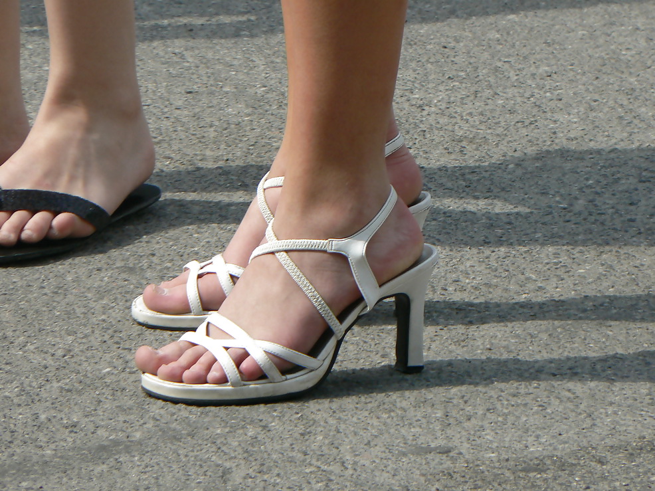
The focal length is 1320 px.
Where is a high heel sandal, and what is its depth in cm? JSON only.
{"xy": [235, 271], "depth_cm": 97.2}
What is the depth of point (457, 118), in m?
1.432
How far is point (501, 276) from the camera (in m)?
1.084
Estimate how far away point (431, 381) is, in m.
0.926
